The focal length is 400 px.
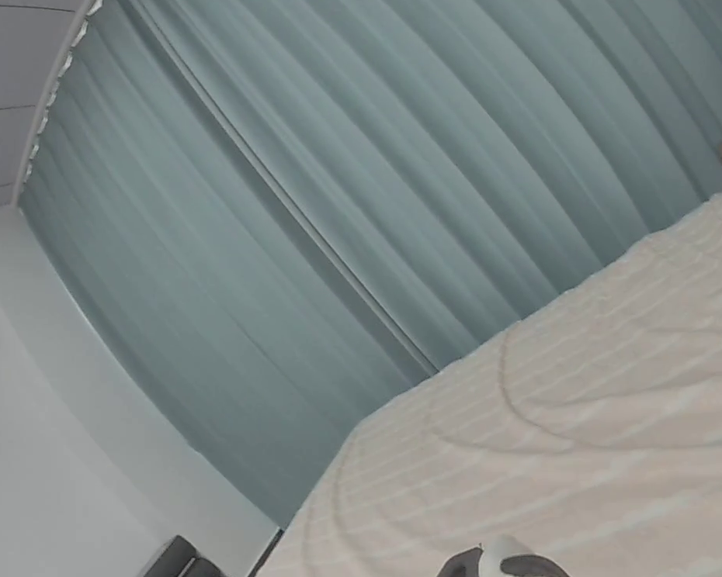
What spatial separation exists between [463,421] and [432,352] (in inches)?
29.64

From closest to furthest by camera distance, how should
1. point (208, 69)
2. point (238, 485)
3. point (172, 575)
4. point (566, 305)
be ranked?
point (566, 305) < point (208, 69) < point (172, 575) < point (238, 485)

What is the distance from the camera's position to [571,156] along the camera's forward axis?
3.819ft

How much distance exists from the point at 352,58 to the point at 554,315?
112.1 centimetres

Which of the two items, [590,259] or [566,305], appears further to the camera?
[590,259]

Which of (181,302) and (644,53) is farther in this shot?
(181,302)

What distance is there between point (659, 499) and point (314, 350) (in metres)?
1.576

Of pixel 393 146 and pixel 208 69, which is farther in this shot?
pixel 208 69

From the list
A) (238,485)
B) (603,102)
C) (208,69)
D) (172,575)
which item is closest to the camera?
(603,102)

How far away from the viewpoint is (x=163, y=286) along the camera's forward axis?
6.760 ft

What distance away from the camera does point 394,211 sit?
1.467m

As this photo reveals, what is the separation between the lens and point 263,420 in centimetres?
205.4

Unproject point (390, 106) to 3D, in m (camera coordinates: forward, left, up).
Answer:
(1.369, -0.081, 0.632)

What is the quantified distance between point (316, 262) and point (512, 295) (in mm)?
777

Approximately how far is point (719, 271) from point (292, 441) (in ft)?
6.500

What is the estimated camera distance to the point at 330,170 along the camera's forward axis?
1523 millimetres

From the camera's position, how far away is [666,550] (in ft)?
0.746

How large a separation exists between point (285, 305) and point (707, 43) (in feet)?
6.186

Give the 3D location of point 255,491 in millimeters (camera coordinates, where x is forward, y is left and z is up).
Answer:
(2303, 692, -1195)

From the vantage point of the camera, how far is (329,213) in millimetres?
1574

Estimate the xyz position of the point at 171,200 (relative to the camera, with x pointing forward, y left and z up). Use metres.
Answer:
(1.877, 0.892, 0.414)

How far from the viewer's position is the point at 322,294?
167.3cm

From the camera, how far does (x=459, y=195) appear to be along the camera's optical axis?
4.444 ft
